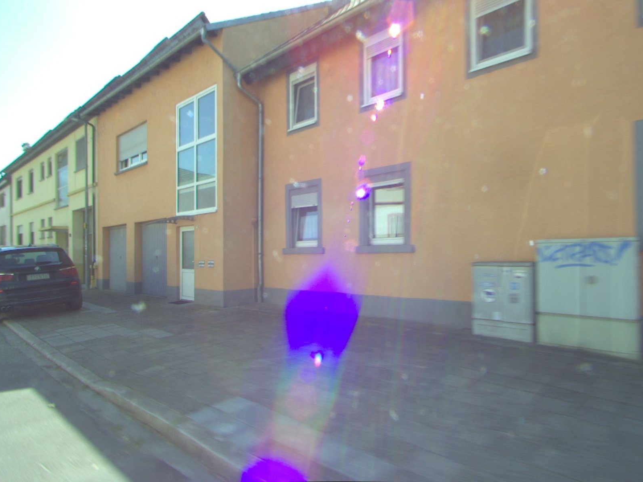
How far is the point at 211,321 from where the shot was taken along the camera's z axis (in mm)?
8021

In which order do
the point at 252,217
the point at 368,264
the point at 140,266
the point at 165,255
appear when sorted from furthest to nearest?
the point at 140,266 → the point at 165,255 → the point at 252,217 → the point at 368,264

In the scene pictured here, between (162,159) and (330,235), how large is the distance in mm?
6414

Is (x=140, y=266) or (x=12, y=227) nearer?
(x=140, y=266)

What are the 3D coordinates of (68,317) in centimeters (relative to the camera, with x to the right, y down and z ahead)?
(-570, 167, 911)

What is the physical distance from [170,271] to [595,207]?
10419mm

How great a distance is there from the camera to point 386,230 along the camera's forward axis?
810 centimetres

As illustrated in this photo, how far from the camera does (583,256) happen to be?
505 cm

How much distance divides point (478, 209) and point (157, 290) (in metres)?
10.2

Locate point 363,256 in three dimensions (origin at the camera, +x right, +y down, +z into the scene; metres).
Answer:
(0.88, 0.31, 8.15)

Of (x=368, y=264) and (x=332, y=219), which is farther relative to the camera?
(x=332, y=219)

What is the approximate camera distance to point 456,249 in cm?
676

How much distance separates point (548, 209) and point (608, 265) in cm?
121

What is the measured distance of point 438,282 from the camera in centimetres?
697

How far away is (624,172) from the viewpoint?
5142mm

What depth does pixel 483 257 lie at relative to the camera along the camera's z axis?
21.1ft

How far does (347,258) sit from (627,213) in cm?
493

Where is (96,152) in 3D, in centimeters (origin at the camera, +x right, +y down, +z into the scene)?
(-895, -341, 1617)

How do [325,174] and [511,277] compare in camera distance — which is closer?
[511,277]

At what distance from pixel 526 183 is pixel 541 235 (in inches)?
32.0

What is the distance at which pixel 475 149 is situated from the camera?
21.5ft

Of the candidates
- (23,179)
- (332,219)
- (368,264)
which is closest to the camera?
(368,264)

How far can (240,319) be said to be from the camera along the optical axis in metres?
8.06
